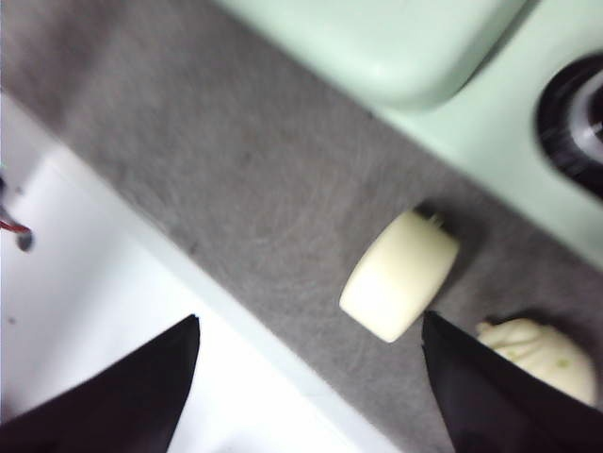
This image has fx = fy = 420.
From the viewpoint, the grey table at (236, 189) is farther than the cream bun at (398, 274) by approximately 7.3 centimeters.
Comparing the spot at (325, 41) with the spot at (267, 265), the object at greater depth is the spot at (267, 265).
The distance between the lens and the spot at (347, 326) is 25.0 centimeters.
The distance from the camera to the spot at (314, 410) comes out to 25.8 centimeters.
The estimated depth of the spot at (224, 318) from the camera is 27.9 centimeters.
The distance of the spot at (325, 41) from the grey table at (236, 189) is about 13.2 centimeters.
The estimated depth of the spot at (91, 293) from the camera is 31.9 centimeters.
From the look of it, the spot at (138, 214) is 30.3 centimeters from the camera.
